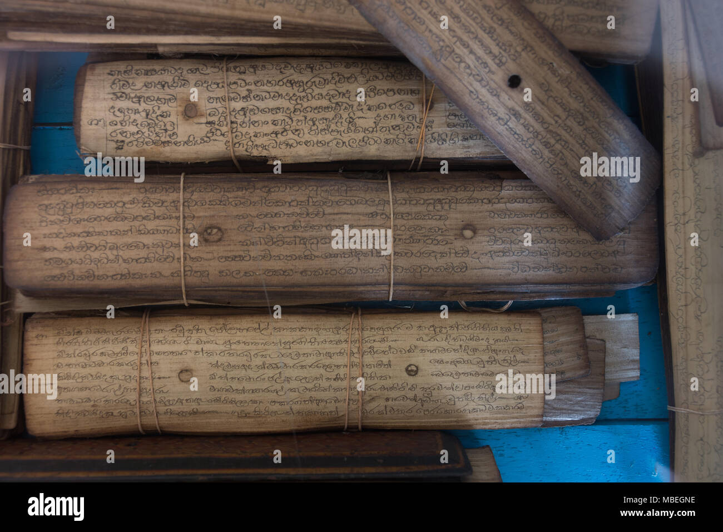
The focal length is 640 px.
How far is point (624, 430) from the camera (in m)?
0.33
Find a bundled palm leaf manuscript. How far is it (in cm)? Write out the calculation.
Position in the image: (303, 373)
Opposite edges: (29, 373), (602, 368)
Size in the image = √((602 − 29)² + (373 − 368)²) = 573 px
Real size ≈ 27.0 cm
Distance from the camera = focal length × real size ÷ size in the image = 640 × 27.0 ÷ 573 = 30.2 cm
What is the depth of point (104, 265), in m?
0.29
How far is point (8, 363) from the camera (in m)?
0.31
